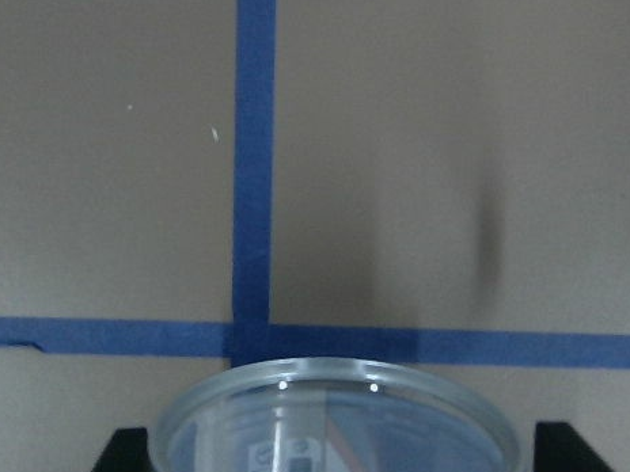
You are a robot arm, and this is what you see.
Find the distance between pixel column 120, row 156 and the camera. 0.161 m
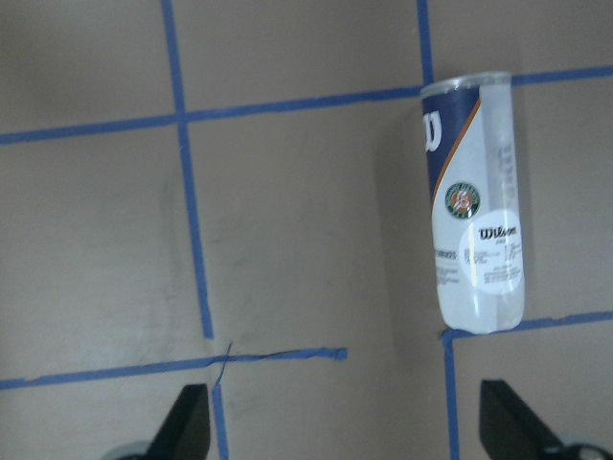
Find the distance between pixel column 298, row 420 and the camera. 0.459 m
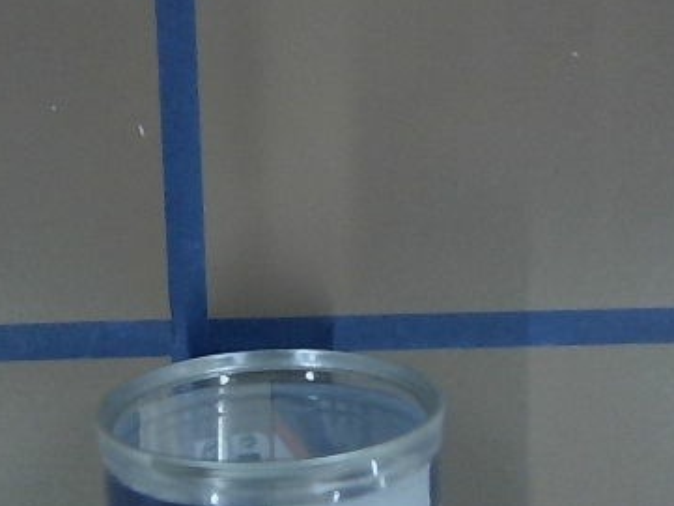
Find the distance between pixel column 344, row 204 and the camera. 0.228 m
